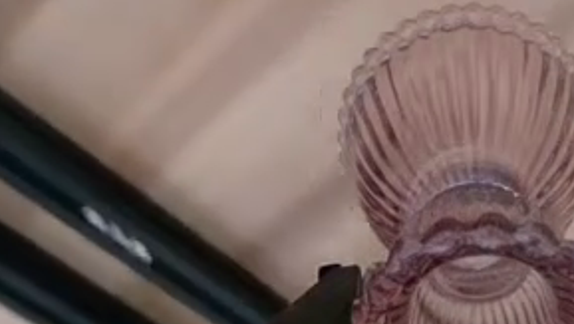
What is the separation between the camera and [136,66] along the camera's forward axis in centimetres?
26.0

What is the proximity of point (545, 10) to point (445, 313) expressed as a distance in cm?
15.7

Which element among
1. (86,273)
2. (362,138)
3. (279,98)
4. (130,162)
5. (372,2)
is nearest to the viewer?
(362,138)

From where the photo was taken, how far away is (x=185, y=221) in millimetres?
290

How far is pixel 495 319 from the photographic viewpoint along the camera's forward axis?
101 millimetres

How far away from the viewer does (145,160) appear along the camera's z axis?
0.913 ft

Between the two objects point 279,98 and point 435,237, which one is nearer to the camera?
point 435,237

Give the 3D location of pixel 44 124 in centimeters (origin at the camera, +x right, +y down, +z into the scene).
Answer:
(-9.2, -1.4, 27.7)

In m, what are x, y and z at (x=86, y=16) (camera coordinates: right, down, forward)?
(-0.070, -0.052, 0.254)

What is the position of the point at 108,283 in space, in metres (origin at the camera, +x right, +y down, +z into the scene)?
(-0.077, 0.054, 0.307)

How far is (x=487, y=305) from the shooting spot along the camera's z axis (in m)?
0.104

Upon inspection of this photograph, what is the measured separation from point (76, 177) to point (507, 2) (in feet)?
0.587

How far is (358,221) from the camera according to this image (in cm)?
27.6

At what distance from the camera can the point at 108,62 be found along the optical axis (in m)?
0.261

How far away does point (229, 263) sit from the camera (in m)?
0.296

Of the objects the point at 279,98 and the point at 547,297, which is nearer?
the point at 547,297

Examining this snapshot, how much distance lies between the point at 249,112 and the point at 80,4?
69 millimetres

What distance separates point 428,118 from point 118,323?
0.719 ft

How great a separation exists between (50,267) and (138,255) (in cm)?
4.5

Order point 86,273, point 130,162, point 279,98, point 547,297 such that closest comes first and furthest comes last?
point 547,297 < point 279,98 < point 130,162 < point 86,273

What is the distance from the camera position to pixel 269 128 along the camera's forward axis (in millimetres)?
263

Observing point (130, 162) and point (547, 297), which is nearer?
point (547, 297)
